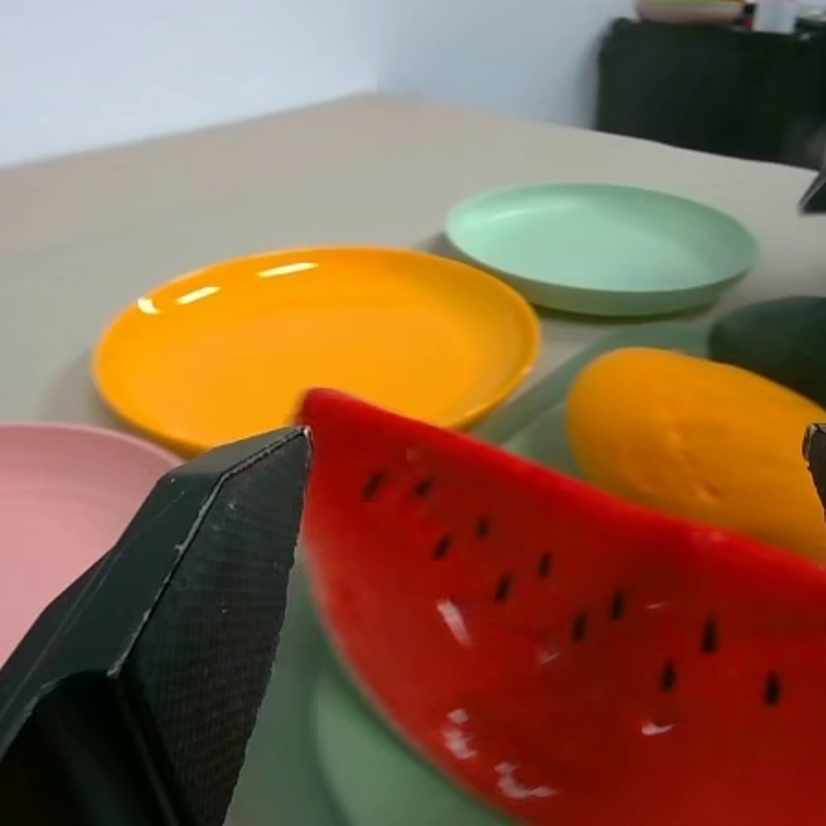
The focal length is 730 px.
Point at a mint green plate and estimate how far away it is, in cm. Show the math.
Location: (587, 247)
Opposite edges: (450, 243), (757, 256)
Span in the image = √((757 − 450)² + (256 − 243)²) = 307 px
Actual span ≈ 19.0 cm
Depth = focal length × actual span ÷ span in the image = 730 × 19.0 ÷ 307 = 45.2 cm
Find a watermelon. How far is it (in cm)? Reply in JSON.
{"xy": [602, 661], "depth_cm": 14.6}
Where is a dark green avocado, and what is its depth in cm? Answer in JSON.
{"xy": [819, 346], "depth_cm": 27.0}
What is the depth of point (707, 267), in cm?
45.9
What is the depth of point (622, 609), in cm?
14.3
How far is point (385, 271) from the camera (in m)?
0.419
